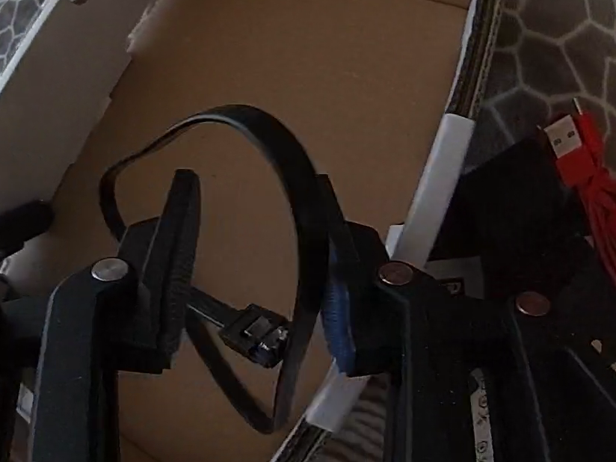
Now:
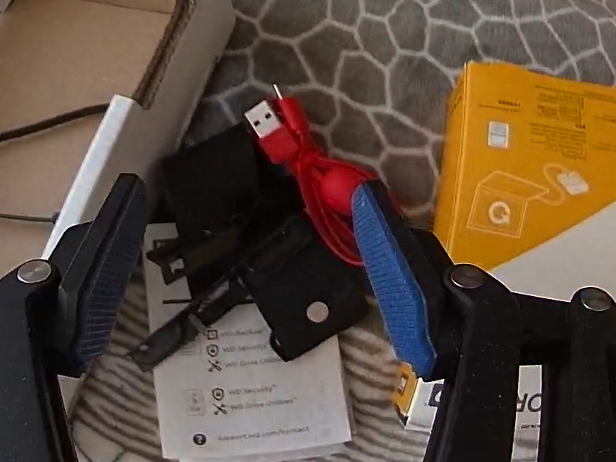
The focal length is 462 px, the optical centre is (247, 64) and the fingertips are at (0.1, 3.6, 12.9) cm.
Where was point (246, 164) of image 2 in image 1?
[545, 187]
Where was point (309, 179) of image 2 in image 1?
[597, 206]
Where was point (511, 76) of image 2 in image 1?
out of view
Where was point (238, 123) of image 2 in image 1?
[522, 138]
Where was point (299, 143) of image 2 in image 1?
[596, 166]
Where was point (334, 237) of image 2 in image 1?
out of view
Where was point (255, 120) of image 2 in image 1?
[556, 138]
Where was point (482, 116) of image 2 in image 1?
out of view
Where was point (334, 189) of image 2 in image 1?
out of view
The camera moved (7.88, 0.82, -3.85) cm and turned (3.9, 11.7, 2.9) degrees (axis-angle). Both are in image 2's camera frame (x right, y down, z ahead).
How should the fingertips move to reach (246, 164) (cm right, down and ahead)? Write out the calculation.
In image 1: (545, 187)
Lens distortion: too large to triangulate
Depth ≈ 18.9 cm
Right of the camera = (x - centre x) * depth / focal length = (246 - 247) * 18.9 / 462 = 0.0 cm
Down from the camera = (y - centre y) * depth / focal length = (164 - 64) * 18.9 / 462 = 4.1 cm
From the fingertips = (right, down, depth) - fingertips = (0.0, 4.1, 18.9) - (0.1, 3.6, 12.9) = (-0.1, 0.5, 6.0) cm
Between the fingers? no
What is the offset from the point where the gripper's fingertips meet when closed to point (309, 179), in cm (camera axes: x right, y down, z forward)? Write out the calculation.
In image 1: (597, 206)
Lens distortion: too large to triangulate
Depth ≈ 18.5 cm
Right of the camera ≈ 2.6 cm
Down from the camera ≈ 4.7 cm
From the fingertips = (right, down, depth) - fingertips = (2.6, 4.7, 18.5) - (0.1, 3.6, 12.9) = (2.5, 1.1, 5.6) cm
Between the fingers? no
